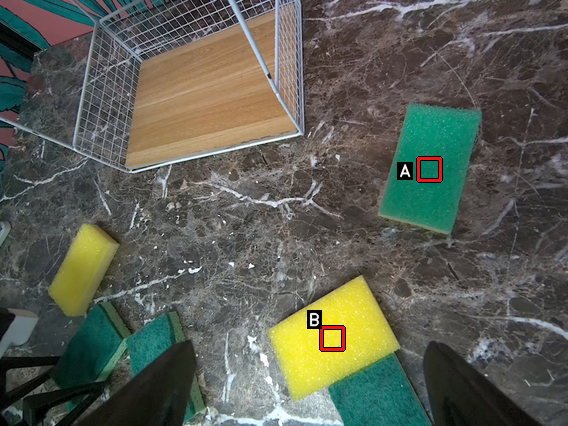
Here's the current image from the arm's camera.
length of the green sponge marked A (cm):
11.7
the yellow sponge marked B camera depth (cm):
23.2
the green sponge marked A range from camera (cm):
23.6
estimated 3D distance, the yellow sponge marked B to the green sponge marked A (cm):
18.2
